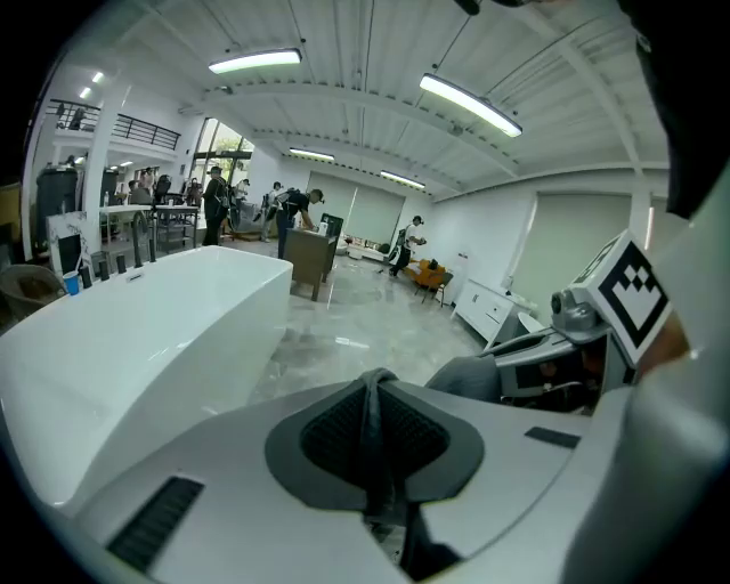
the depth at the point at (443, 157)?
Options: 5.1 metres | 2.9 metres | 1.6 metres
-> 2.9 metres
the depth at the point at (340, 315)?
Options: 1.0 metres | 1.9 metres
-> 1.9 metres
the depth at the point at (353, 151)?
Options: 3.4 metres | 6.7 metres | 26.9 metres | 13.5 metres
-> 3.4 metres
